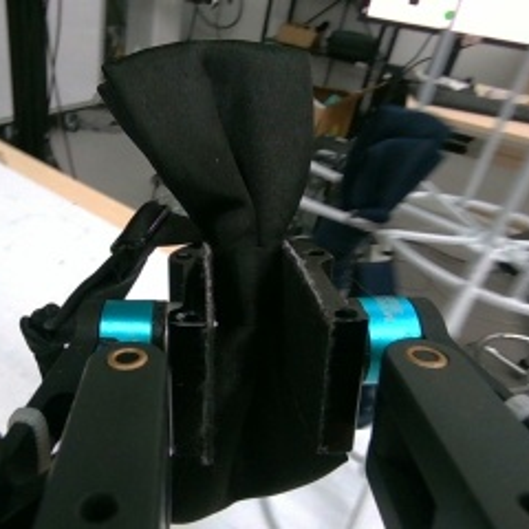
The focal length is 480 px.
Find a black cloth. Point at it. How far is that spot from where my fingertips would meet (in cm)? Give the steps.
Where the fingertips would meet: pixel (234, 300), depth ≈ 11.2 cm
Black cloth: pixel (208, 100), depth ≈ 10.1 cm
Forward = object depth - fingertip depth = 10.1 - 11.2 = -1.1 cm
Right of the fingertips ≈ -0.6 cm
Down from the fingertips ≈ -4.3 cm
Total distance = √(forward² + right² + down²) = √((-1.1)² + (-0.6)² + (-4.3)²) = 4.5 cm
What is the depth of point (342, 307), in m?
0.079
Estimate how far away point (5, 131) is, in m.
2.154
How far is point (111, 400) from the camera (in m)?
0.061
